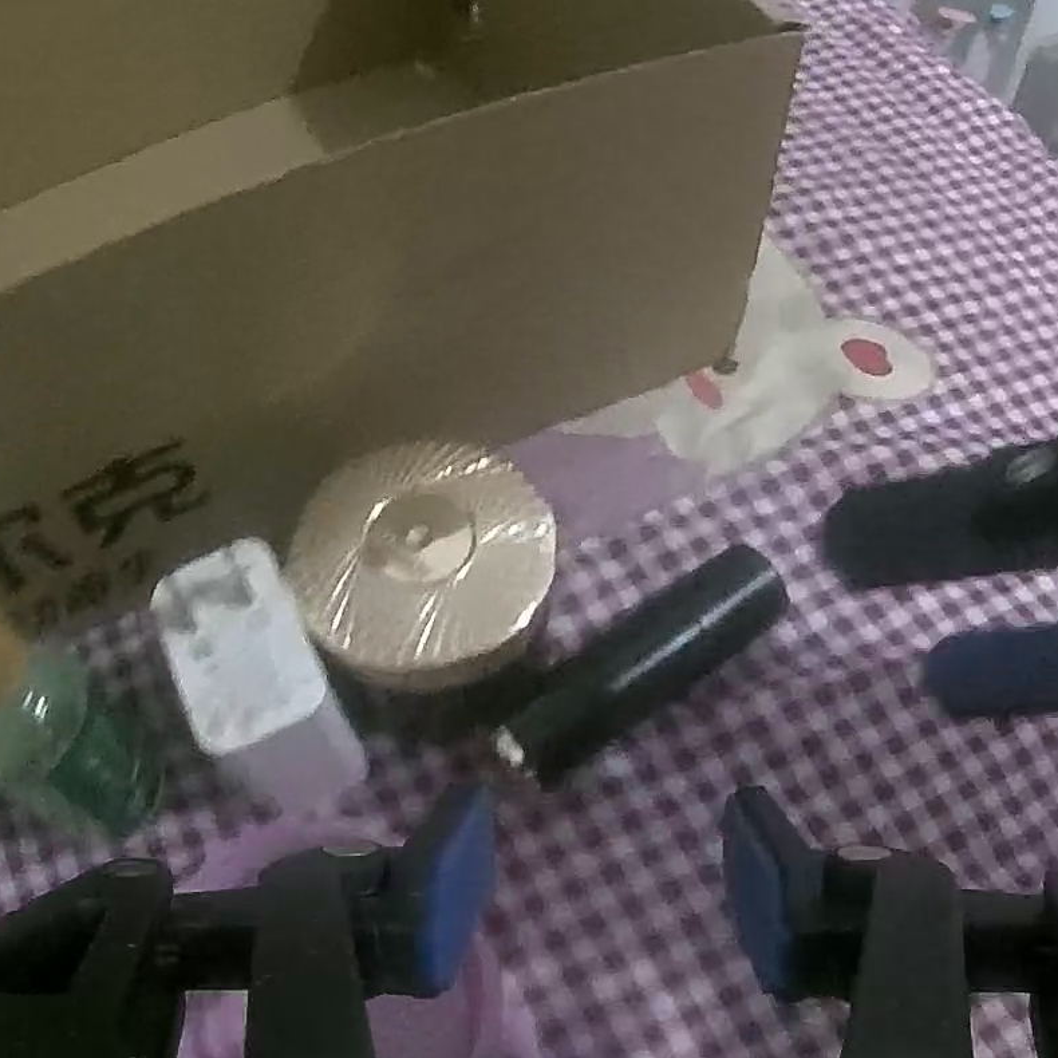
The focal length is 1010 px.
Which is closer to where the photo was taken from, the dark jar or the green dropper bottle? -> green dropper bottle
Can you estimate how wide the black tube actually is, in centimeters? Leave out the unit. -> 2.1
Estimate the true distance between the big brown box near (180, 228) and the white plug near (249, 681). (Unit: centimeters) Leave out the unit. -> 8.1
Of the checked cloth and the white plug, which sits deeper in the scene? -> checked cloth
